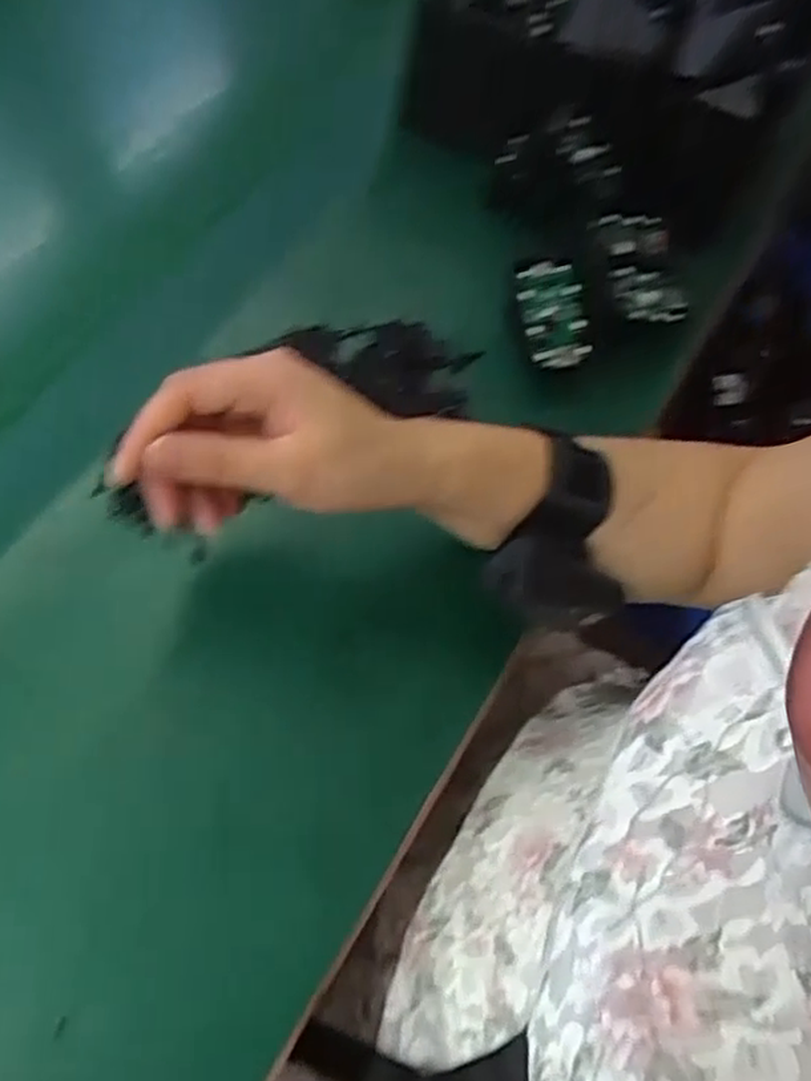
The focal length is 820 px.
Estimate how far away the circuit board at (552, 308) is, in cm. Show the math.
Edge pixels: (543, 258), (562, 371)
Physical size: about 6.7 cm
Apparent size = sqrt((562 - 543)^2 + (371 - 258)^2) = 115 px
Depth = focal length * physical size / apparent size = 820 * 6.7 / 115 = 47.8 cm
